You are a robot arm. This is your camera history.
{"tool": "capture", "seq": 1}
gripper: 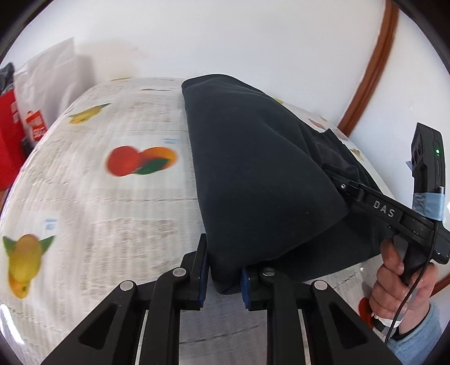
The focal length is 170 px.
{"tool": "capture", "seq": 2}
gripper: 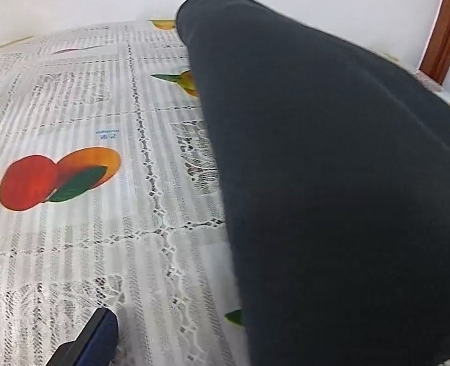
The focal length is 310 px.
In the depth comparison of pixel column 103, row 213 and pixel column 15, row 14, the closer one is pixel column 103, row 213.
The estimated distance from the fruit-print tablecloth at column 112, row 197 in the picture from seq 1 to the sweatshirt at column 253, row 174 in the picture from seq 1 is 12 centimetres.
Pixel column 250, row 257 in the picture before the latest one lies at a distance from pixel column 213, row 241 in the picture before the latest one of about 2 centimetres.
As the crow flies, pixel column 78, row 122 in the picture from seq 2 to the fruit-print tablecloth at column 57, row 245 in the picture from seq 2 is 13 centimetres.
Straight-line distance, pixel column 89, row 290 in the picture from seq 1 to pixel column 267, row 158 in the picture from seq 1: 17 centimetres.
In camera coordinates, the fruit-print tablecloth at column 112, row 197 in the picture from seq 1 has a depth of 14 centimetres.
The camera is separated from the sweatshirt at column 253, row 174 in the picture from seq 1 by 12 centimetres.
